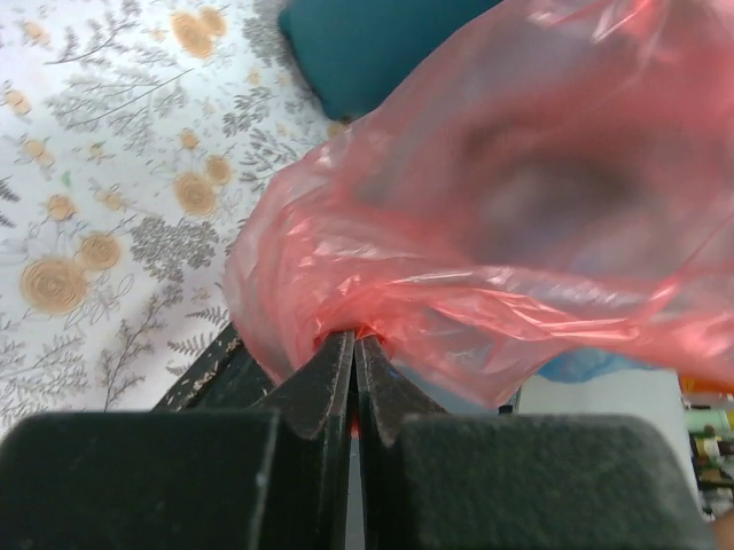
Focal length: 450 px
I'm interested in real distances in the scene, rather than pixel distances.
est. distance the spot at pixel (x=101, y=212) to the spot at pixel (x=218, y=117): 168 mm
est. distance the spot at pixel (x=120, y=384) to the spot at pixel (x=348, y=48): 428 mm
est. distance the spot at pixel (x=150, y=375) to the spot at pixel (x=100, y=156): 176 mm
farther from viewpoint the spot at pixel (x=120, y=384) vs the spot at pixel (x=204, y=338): the spot at pixel (x=204, y=338)
